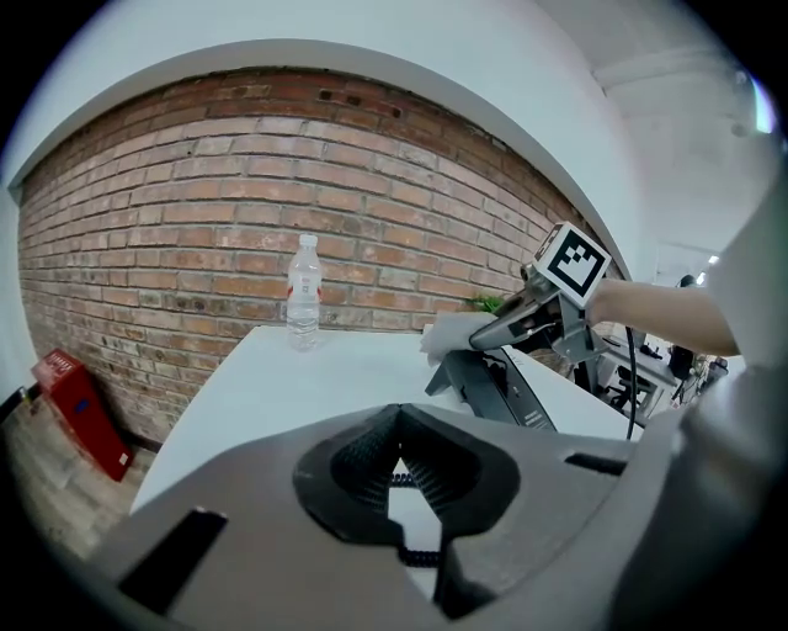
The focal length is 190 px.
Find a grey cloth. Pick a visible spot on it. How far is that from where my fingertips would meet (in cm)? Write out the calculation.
Where the fingertips would meet: at (408, 399), depth ≈ 11.0 cm
Grey cloth: at (452, 329), depth ≈ 26.0 cm
Forward = object depth - fingertip depth = 26.0 - 11.0 = 15.0 cm
Right of the fingertips ≈ 7.3 cm
Down from the fingertips ≈ -3.1 cm
Straight-line distance = √(forward² + right² + down²) = √(15.0² + 7.3² + (-3.1)²) = 17.0 cm
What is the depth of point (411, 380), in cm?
34.0
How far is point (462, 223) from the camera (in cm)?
51.6
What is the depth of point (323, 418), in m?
0.21
